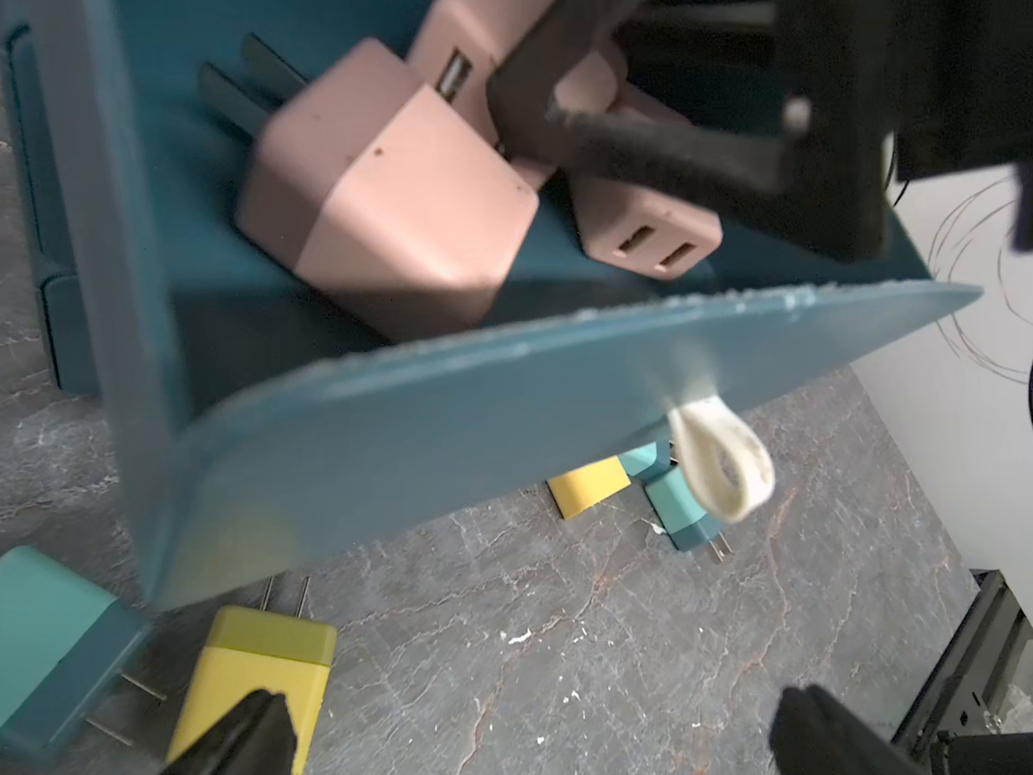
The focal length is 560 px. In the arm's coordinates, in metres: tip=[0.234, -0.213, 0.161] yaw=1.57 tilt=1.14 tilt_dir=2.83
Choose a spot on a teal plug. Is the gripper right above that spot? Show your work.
Teal plug: pixel (12, 667)
Where the gripper would land: (296, 753)
Gap right in the picture ~ -0.086 m
Gap up in the picture ~ 0.017 m
Picture right, in the arm's axes = (cos(yaw), sin(yaw)) = (cos(1.57), sin(1.57)) = (0.001, 1.000)
Picture up, in the arm's axes = (-sin(yaw), cos(yaw)) = (-1.000, 0.001)
Move = gap right * picture right + gap up * picture up = -0.086 * (0.001, 1.000) + 0.017 * (-1.000, 0.001) = (-0.017, -0.086) m
Target = tip + move = (0.234, -0.213) + (-0.017, -0.086) = (0.217, -0.299) m
Distance to move = sqrt((-0.017)**2 + (-0.086)**2) = 0.088 m
Lined up (within 0.02 m)? 0.088 >= 0.02, so no
